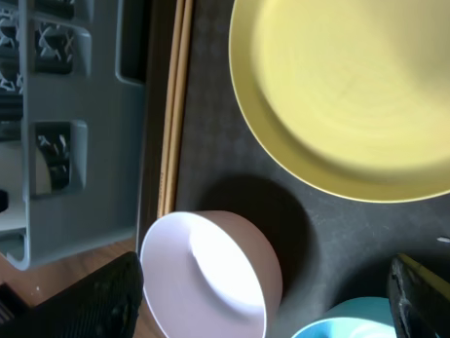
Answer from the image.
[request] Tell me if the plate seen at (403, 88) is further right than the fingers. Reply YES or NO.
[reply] YES.
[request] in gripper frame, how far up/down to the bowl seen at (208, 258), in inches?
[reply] Down 4.6 inches.
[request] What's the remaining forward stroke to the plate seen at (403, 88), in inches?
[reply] 4.3 inches.
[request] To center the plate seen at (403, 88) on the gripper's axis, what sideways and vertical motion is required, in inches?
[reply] Right 3.2 inches; up 1.5 inches.
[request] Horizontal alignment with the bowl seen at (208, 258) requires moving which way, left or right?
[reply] Left.
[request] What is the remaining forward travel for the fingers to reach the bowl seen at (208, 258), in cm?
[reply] 14.6 centimetres.
